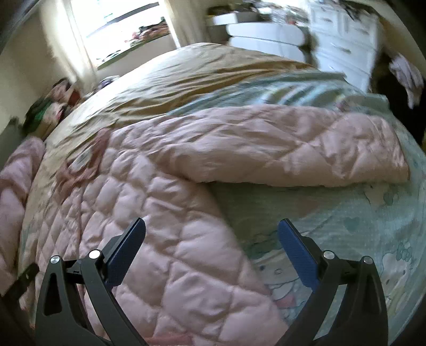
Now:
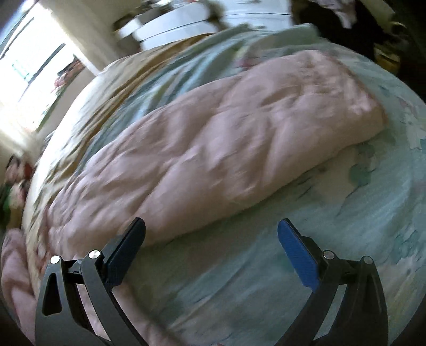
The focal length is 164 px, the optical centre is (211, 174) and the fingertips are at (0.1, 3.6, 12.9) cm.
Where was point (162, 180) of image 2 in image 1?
[297, 149]
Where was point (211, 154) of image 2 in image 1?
[327, 149]
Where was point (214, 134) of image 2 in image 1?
[328, 140]
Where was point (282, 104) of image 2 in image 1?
[363, 142]
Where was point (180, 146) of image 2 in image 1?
[306, 136]
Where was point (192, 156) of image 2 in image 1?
[316, 145]
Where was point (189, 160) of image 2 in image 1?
[314, 146]
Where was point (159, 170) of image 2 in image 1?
[295, 143]
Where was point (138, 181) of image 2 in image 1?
[280, 142]
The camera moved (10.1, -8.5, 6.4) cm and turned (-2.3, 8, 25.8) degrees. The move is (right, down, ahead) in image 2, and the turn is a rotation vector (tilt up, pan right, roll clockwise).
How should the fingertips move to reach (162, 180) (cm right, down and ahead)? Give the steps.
Same point in image 1: (297, 149)
Lens distortion: too large to triangulate
Estimated depth ≈ 13.4 cm
Right of the camera ≈ -4.2 cm
Down from the camera ≈ 0.5 cm
From the fingertips = (right, down, depth) - fingertips = (-4.2, 0.5, 13.4) - (0.1, 3.6, 12.9) = (-4.3, -3.1, 0.5) cm
Between the fingers? no
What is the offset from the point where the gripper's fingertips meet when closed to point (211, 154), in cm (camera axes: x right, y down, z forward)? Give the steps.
Same point in image 1: (327, 149)
Lens distortion: too large to triangulate
Estimated depth ≈ 13.5 cm
Right of the camera = (x - centre x) * depth / focal length = (211 - 211) * 13.5 / 164 = 0.0 cm
Down from the camera = (y - centre y) * depth / focal length = (154 - 174) * 13.5 / 164 = -1.6 cm
From the fingertips = (right, down, depth) - fingertips = (0.0, -1.6, 13.5) - (0.1, 3.6, 12.9) = (-0.1, -5.2, 0.6) cm
Between the fingers? no
